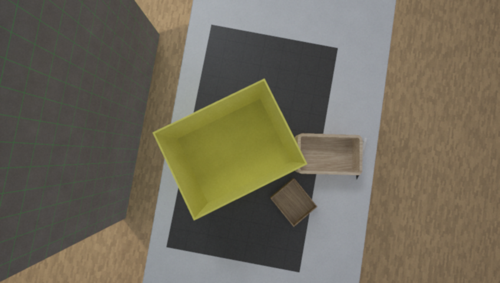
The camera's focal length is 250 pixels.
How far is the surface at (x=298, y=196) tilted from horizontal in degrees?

Around 0 degrees.

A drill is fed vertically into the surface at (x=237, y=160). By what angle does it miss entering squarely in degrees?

Around 0 degrees.

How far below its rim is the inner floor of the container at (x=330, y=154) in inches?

Around 1.6 inches.

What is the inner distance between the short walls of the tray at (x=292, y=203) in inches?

Around 3.2 inches.

